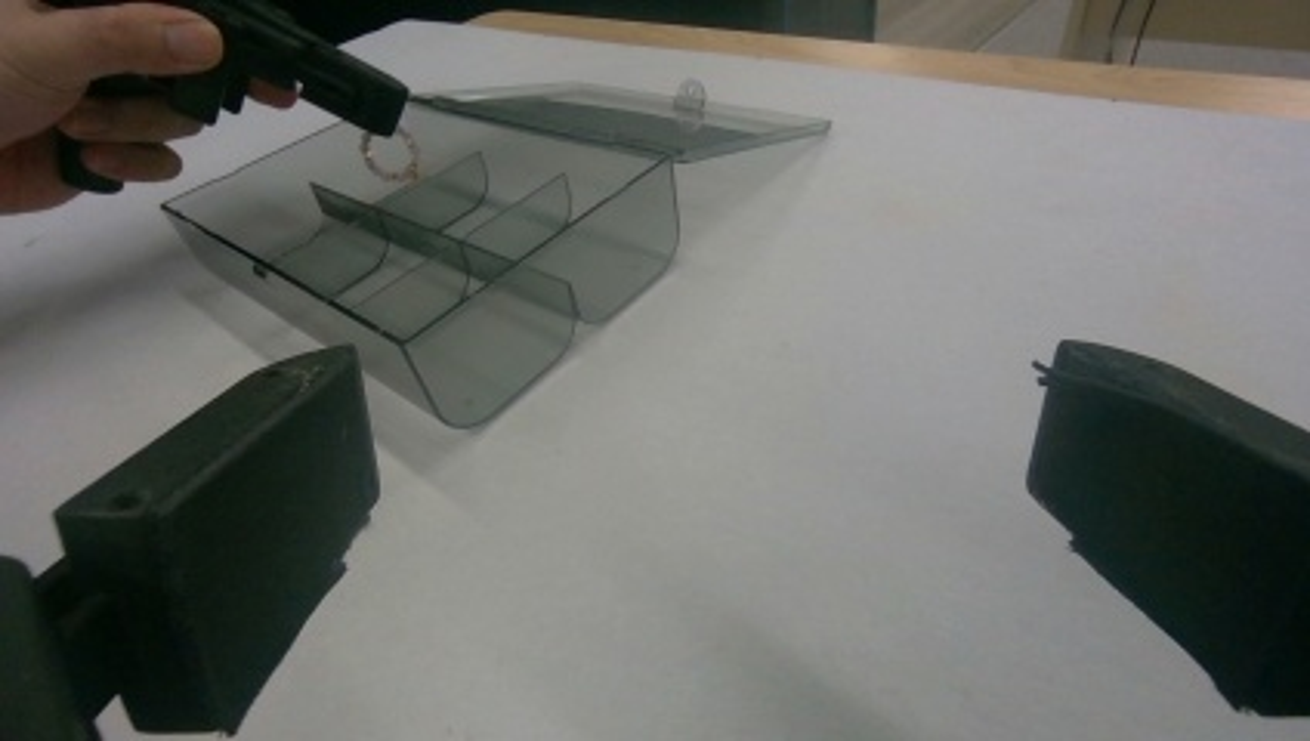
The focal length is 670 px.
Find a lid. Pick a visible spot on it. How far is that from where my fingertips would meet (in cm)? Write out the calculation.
Where the fingertips would meet: pixel (707, 409), depth ~ 11.2 cm
Lid: pixel (681, 128), depth ~ 36.3 cm
Ahead = object depth - fingertip depth = 36.3 - 11.2 = 25.1 cm
Right of the fingertips ~ 0.6 cm
Down from the fingertips ~ -13.8 cm
Distance = sqrt(ahead**2 + right**2 + down**2) = sqrt(25.1**2 + 0.6**2 + (-13.8)**2) = 28.6 cm
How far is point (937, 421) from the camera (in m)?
0.193
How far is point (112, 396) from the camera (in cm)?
26.2
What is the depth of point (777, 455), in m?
0.193
